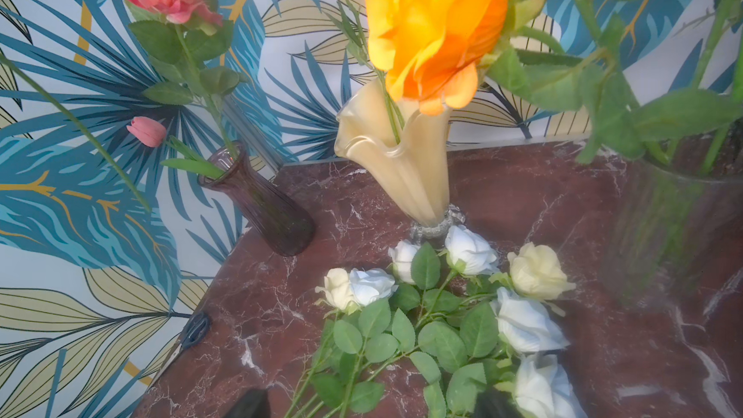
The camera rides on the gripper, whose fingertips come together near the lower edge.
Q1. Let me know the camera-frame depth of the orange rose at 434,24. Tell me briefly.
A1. About 10.5 cm from the camera.

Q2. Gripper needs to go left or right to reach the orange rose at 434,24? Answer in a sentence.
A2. That's right.

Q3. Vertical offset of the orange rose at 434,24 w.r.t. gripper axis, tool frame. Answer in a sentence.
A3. Moving 10.5 cm up aligns it.

